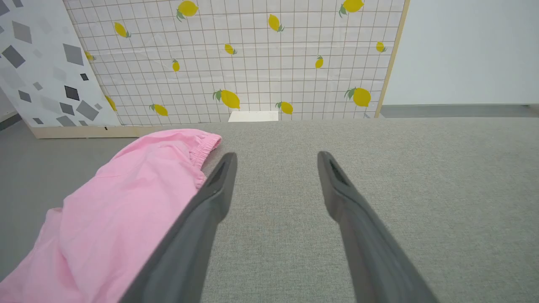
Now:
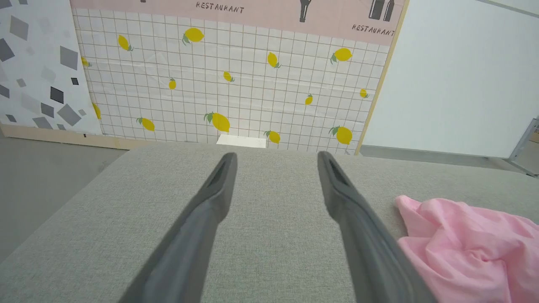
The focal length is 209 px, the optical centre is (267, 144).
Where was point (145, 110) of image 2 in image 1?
[155, 96]
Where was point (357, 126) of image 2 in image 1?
[376, 85]
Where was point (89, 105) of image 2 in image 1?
[103, 99]
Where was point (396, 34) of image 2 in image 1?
out of view
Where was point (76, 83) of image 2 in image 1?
[86, 78]
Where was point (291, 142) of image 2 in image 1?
[305, 111]
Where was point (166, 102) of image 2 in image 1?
[173, 85]
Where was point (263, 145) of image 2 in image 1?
[276, 118]
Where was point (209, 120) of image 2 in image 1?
[219, 98]
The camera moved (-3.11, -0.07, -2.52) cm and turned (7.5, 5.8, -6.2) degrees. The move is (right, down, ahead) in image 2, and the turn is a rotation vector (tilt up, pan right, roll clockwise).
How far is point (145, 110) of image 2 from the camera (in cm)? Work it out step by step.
In image 1: (155, 96)
Lens distortion: small
With the camera's turn undone = (155, 96) rotated by (-7.5, -5.8, 6.2) degrees = (134, 109)
Disparity in x = 134 - 145 = -11 px
Pixels from centre = 134 - 267 = -133 px
Depth = (focal length * move right - pixels from centre * move ahead) / disparity = (209 * (-3.11) - (-133) * (-2.52)) / (-11) = (-649.99 - 335.16) / (-11) = -985.15 / (-11) = 89.6 cm
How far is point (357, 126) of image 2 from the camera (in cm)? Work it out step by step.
In image 1: (376, 85)
Lens distortion: small
With the camera's turn undone = (376, 85) rotated by (-7.5, -5.8, 6.2) degrees = (352, 126)
Disparity in x = 352 - 357 = -5 px, too small to triangulate
Depth: about 91.8 cm
